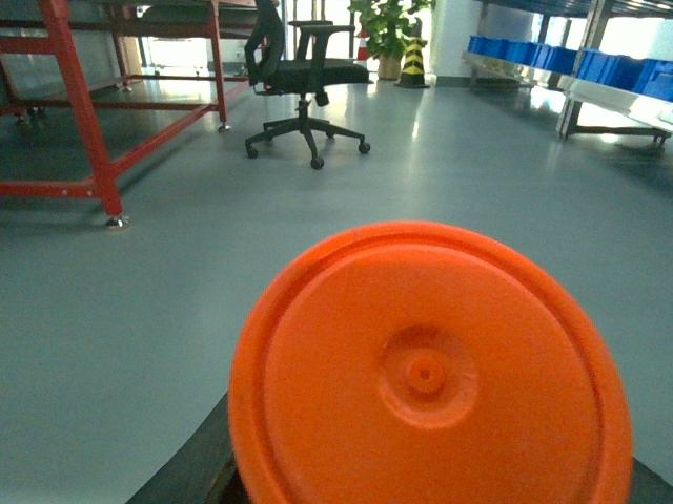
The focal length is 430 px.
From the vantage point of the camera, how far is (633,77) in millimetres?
1969

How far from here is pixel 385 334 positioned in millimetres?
66

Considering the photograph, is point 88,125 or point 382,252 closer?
point 382,252

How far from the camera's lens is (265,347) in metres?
0.066

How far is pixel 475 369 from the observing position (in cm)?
6.5

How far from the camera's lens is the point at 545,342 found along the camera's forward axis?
6.4 centimetres

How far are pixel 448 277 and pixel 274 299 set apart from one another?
2.7 cm

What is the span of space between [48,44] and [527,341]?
1.501 metres

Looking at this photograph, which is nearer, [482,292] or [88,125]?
[482,292]

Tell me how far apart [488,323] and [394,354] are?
0.015 meters

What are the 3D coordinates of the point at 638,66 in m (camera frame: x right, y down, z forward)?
(1.360, -0.901, 1.940)

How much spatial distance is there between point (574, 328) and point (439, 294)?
0.022 meters

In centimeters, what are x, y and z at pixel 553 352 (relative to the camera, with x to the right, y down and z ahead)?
(3.2, 1.4, 6.4)

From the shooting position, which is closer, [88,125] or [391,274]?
[391,274]

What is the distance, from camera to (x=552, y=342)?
0.211ft

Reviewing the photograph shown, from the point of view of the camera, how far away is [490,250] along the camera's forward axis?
0.218 ft

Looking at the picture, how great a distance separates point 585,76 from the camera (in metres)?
2.234
